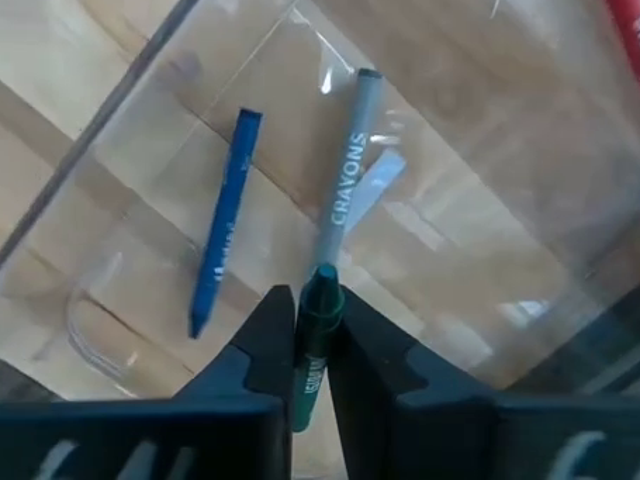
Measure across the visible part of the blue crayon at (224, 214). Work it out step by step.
True span ≈ 9.1 cm
Edge pixels: (193, 338), (251, 110)
Span in the image = sqrt((251 - 193)^2 + (338 - 110)^2) = 235 px
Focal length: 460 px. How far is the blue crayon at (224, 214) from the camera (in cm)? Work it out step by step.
Depth = focal length * true span / span in the image = 460 * 9.1 / 235 = 17.8 cm
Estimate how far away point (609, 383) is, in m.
0.17
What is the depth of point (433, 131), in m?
0.16
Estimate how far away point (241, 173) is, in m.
0.16
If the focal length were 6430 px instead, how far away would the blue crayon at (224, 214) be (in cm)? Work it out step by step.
Depth = focal length * true span / span in the image = 6430 * 9.1 / 235 = 249.0 cm
